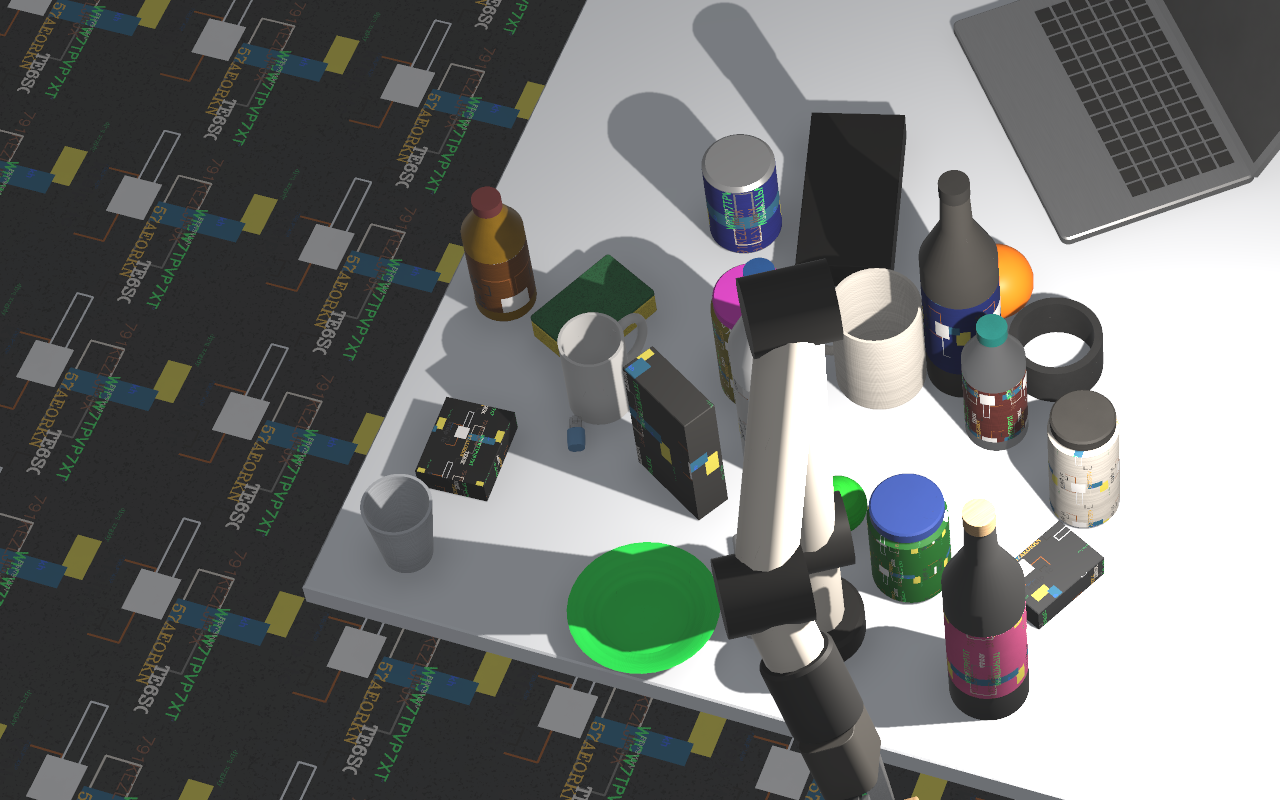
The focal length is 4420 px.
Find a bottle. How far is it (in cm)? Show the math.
Location: (985, 620)
Edges: (943, 611), (1025, 607)
Span in pixels = √((1025 − 943)² + (611 − 607)²) = 82 px
Physical span ≈ 7.4 cm
Distance from the camera = focal length × physical span / span in pixels = 4420 × 7.4 / 82 = 398.9 cm
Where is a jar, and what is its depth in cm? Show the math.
Location: (1083, 458)
Edges: (1048, 459), (1119, 459)
Span in pixels = 1119 − 1048 = 71 px
Physical span ≈ 6.7 cm
Distance from the camera = focal length × physical span / span in pixels = 4420 × 6.7 / 71 = 417.1 cm
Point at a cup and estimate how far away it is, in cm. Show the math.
Location: (400, 521)
Edges: (395, 474), (397, 571)
Span in pixels = √((397 − 395)² + (571 − 474)²) = 97 px
Physical span ≈ 9.5 cm
Distance from the camera = focal length × physical span / span in pixels = 4420 × 9.5 / 97 = 432.9 cm
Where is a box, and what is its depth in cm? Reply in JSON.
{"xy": [675, 433], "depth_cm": 421.0}
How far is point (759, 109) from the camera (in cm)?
459.3
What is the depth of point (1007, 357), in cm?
422.2
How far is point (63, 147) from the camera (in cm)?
570.2
